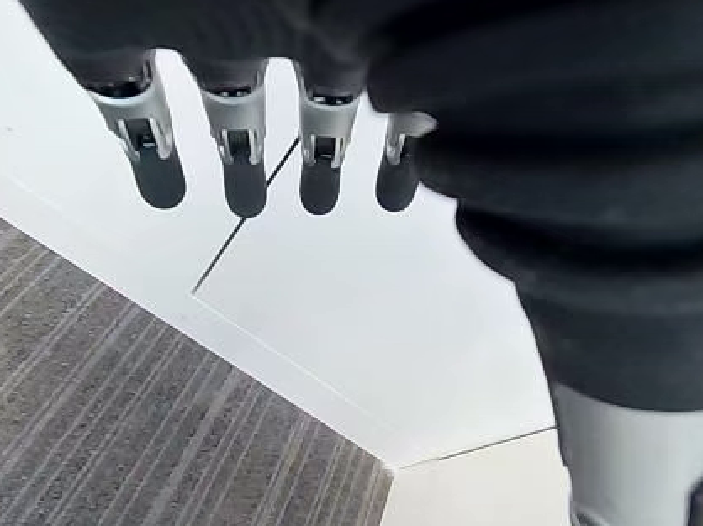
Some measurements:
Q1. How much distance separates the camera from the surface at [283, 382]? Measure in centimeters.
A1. 66.2 centimeters

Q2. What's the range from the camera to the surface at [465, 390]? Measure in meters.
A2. 0.506 meters

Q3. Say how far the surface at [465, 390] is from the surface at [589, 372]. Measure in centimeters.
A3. 45.9 centimeters

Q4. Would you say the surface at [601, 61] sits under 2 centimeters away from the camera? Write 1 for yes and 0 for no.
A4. 0

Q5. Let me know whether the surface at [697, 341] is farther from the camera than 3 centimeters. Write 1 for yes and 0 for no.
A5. 1

